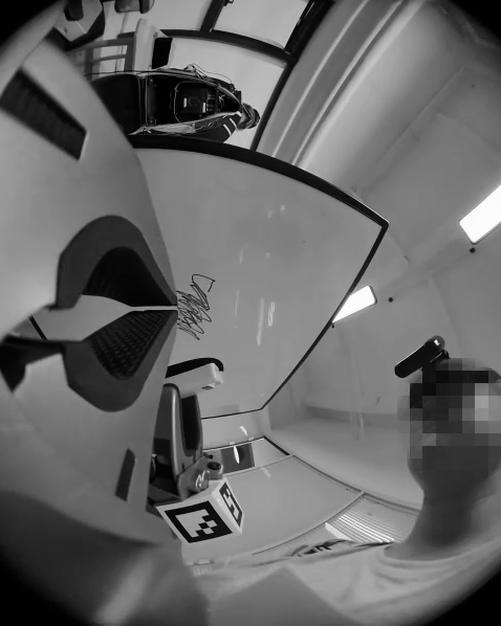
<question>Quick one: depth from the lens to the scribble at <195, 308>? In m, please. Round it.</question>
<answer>0.33</answer>
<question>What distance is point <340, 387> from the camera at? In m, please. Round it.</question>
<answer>2.27</answer>
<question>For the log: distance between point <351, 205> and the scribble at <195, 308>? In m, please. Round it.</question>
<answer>0.40</answer>
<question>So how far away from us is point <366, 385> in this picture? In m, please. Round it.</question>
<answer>1.86</answer>
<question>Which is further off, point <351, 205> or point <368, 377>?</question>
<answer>point <368, 377></answer>
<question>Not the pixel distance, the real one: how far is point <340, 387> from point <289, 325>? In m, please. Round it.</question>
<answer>2.57</answer>
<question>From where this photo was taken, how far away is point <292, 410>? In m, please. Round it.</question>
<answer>2.94</answer>
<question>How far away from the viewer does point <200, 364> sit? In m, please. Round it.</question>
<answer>0.19</answer>
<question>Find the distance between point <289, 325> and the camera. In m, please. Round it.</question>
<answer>0.46</answer>
